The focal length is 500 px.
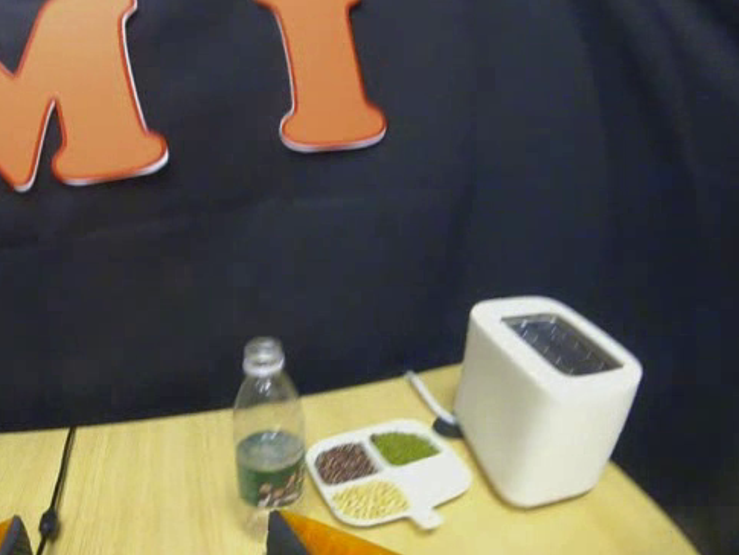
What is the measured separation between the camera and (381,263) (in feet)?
2.53

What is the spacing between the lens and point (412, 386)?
70.8 cm

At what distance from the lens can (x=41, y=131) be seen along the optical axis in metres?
0.49

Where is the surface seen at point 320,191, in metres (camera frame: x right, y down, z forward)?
(-0.065, -0.139, 0.703)

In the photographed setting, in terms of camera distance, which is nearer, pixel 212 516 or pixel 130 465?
pixel 212 516

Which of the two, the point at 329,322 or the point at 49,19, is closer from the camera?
the point at 49,19

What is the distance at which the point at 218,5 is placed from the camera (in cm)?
56.6

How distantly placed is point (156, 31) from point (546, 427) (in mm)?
681

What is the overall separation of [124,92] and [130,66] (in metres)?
0.04

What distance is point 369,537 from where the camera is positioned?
1.396 ft

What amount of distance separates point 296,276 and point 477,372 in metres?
0.31

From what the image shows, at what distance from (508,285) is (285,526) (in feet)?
2.65

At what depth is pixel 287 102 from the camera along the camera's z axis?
2.118 ft

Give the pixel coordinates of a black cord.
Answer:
[60,482]

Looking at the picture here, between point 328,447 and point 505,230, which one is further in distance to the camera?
point 505,230

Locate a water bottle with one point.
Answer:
(268, 436)

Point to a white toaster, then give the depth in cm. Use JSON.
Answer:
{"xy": [544, 398], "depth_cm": 42.9}

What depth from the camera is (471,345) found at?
1.933 feet

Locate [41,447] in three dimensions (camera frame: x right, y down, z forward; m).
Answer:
(-0.415, 0.264, 0.506)

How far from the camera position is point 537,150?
0.84 meters
